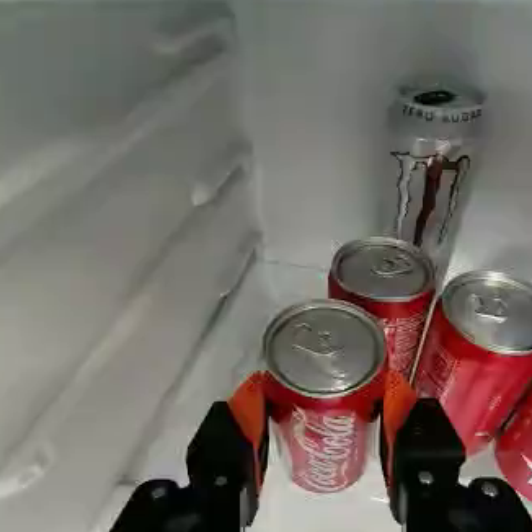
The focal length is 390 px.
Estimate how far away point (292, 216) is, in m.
0.36
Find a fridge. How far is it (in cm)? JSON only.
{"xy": [93, 149], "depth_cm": 16.7}
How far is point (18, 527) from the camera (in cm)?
16.0
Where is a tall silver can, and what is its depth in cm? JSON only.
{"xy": [433, 118], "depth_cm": 22.7}
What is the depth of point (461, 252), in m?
0.35
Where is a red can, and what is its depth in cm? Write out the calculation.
Position in the image: (492, 336)
Edges: (431, 320), (526, 386)
Size in pixels = √((526 − 431)² + (386 − 320)²) = 116 px
True size ≈ 5.3 cm
Depth = focal length × true size / size in pixels = 390 × 5.3 / 116 = 17.8 cm
